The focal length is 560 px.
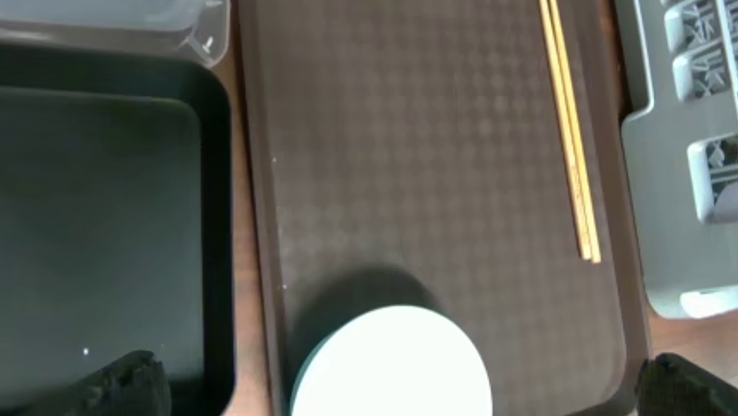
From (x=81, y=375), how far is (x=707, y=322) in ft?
1.58

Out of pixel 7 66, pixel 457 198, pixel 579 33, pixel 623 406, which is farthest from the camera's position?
pixel 579 33

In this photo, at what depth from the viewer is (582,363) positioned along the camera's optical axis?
0.41m

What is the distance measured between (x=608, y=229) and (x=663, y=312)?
0.278ft

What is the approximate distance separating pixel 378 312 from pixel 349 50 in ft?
0.57

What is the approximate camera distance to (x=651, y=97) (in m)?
0.44

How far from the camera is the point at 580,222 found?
429 millimetres

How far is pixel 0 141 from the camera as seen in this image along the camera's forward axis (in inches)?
11.23

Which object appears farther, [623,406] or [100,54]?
[623,406]

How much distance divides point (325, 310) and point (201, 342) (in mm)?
72

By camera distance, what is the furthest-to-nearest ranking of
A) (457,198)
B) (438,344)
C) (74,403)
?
(457,198) → (438,344) → (74,403)

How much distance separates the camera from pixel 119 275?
0.30 meters

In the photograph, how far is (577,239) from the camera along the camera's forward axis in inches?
16.82

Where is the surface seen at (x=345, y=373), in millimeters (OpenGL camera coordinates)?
(-13, -95, -324)

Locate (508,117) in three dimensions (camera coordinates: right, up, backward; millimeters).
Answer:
(107, 68, -415)

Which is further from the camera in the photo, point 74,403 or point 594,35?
point 594,35

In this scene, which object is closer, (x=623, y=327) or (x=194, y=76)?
(x=194, y=76)

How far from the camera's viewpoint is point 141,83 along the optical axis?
0.30m

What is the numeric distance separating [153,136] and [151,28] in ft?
0.20

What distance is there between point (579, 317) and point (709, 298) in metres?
0.11

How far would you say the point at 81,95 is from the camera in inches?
11.87

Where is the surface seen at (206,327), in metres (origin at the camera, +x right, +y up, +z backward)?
(-0.087, -0.065, -0.311)

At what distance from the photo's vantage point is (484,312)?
0.39 meters
